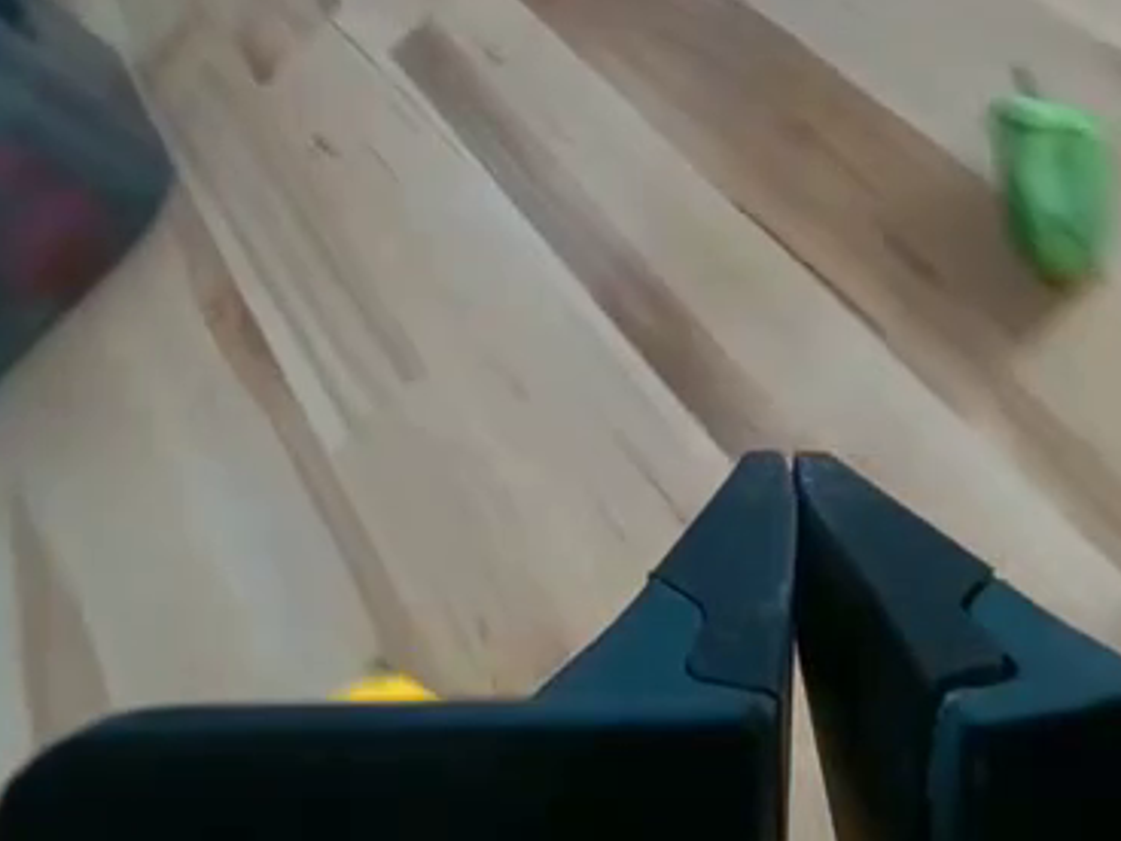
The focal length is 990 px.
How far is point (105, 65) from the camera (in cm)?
38.2
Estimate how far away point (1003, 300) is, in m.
0.219
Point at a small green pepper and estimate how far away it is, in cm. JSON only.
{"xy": [1052, 184], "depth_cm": 20.2}
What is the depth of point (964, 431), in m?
0.212
